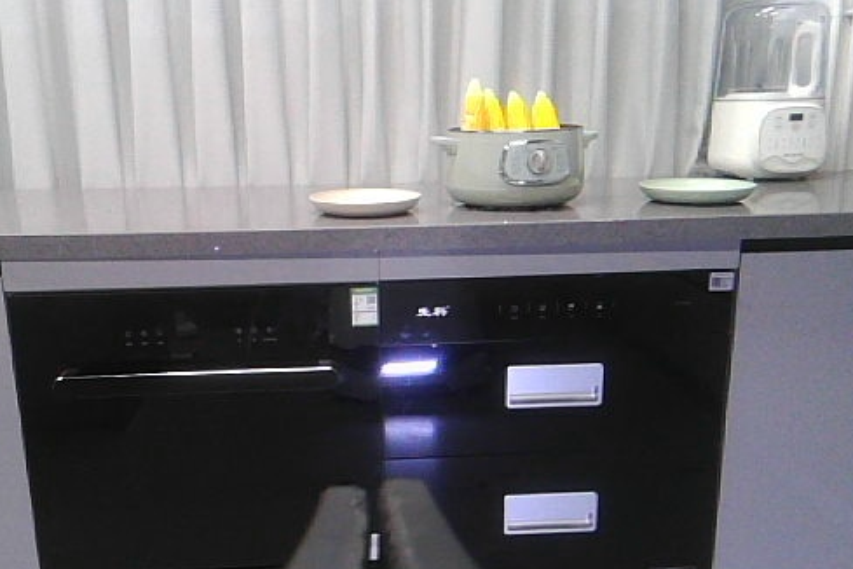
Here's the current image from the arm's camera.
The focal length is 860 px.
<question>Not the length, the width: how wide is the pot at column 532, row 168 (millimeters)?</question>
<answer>124 mm</answer>
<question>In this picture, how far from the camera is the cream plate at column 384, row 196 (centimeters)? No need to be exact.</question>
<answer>157 cm</answer>
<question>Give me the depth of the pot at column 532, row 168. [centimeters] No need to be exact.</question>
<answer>143 cm</answer>
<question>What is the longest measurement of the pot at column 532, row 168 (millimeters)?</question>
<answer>231 mm</answer>
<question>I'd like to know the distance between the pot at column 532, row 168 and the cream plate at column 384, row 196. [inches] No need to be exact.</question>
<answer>11 in</answer>
